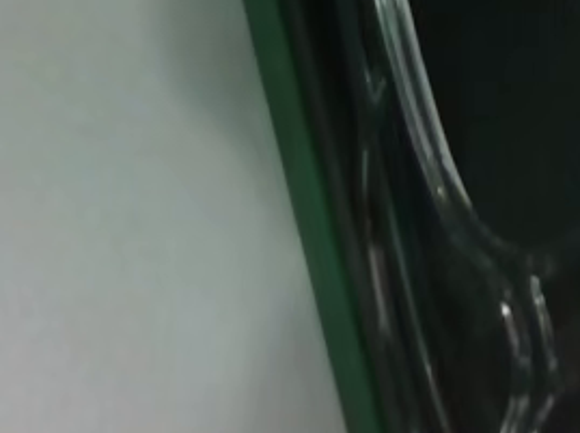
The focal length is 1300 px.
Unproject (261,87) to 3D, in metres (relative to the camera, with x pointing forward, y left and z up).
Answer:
(0.197, 0.004, 0.020)

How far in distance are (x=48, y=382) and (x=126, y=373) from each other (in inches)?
0.43

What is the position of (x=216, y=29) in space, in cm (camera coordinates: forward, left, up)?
(19.6, 1.1, 2.8)

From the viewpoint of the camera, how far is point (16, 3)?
188mm

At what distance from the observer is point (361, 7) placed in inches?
7.27

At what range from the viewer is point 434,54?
19.1cm

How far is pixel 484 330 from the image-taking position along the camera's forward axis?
190 mm

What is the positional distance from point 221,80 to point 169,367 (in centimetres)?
4.3

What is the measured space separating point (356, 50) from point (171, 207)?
0.117 feet

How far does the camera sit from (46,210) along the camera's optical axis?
187mm

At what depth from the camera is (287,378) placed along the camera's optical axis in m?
0.196

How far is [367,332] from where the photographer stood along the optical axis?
0.189 m

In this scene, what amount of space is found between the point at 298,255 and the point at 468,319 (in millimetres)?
27

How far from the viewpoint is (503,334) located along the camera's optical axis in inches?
7.49

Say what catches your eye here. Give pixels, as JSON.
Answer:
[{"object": "clear glasses", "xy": [402, 61]}]
